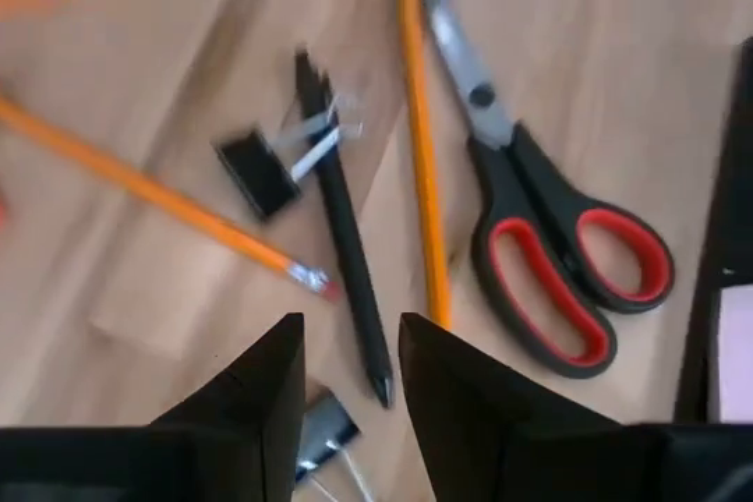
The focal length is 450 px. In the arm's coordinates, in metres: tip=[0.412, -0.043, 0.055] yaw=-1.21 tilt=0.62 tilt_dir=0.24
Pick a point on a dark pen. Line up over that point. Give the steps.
Dark pen: at (342, 237)
Spot straight below the gripper: (330, 342)
Offset right in the picture ≈ 0.004 m
Offset up in the picture ≈ 0.038 m
Picture right, in the arm's axes = (cos(yaw), sin(yaw)) = (cos(-1.21), sin(-1.21)) = (0.353, -0.936)
Picture up, in the arm's axes = (-sin(yaw), cos(yaw)) = (0.936, 0.353)
Move = offset right * picture right + offset up * picture up = 0.004 * (0.353, -0.936) + 0.038 * (0.936, 0.353) = (0.037, 0.010) m
Target = tip + move = (0.412, -0.043) + (0.037, 0.010) = (0.449, -0.033) m
Length of the move = sqrt(0.037^2 + 0.010^2) = 0.038 m
Already lined up (within 0.02 m)? 0.038 >= 0.02, so no
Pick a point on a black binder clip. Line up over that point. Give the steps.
Black binder clip: at (262, 172)
Spot straight below the gripper: (330, 342)
Offset right in the picture ≈ -0.026 m
Offset up in the picture ≈ 0.061 m
Picture right, in the arm's axes = (cos(yaw), sin(yaw)) = (cos(-1.21), sin(-1.21)) = (0.353, -0.936)
Picture up, in the arm's axes = (-sin(yaw), cos(yaw)) = (0.936, 0.353)
Move = offset right * picture right + offset up * picture up = -0.026 * (0.353, -0.936) + 0.061 * (0.936, 0.353) = (0.048, 0.046) m
Target = tip + move = (0.412, -0.043) + (0.048, 0.046) = (0.460, 0.003) m
Length of the move = sqrt(0.048^2 + 0.046^2) = 0.066 m
Already lined up (within 0.02 m)? 0.066 >= 0.02, so no
